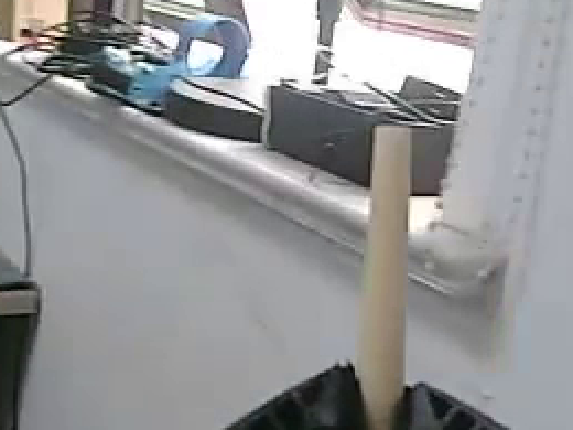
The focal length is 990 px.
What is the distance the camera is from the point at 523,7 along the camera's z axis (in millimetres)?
544

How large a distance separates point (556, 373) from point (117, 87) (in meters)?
0.515

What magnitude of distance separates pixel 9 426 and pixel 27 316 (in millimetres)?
132

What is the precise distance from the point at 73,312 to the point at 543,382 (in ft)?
1.942

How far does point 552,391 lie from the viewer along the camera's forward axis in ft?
1.748

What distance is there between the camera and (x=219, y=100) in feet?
2.618

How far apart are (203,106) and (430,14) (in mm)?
225

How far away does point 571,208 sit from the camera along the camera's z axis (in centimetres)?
52.2

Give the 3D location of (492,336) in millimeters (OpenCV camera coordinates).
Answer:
(119, 71, 570)

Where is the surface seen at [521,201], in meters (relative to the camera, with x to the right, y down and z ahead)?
(0.132, -0.007, 0.553)

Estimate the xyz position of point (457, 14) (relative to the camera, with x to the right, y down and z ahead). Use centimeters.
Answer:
(14.6, -17.3, 84.3)

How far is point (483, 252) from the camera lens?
1.836 feet

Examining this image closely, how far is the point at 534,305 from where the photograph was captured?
0.543 metres

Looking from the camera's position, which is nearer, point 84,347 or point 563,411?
point 563,411

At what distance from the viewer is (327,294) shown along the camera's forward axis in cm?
68.3

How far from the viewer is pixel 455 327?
0.594 metres

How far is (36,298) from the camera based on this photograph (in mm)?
1101

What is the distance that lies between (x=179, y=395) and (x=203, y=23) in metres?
0.327

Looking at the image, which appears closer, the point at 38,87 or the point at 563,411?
the point at 563,411

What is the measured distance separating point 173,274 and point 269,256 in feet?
0.477
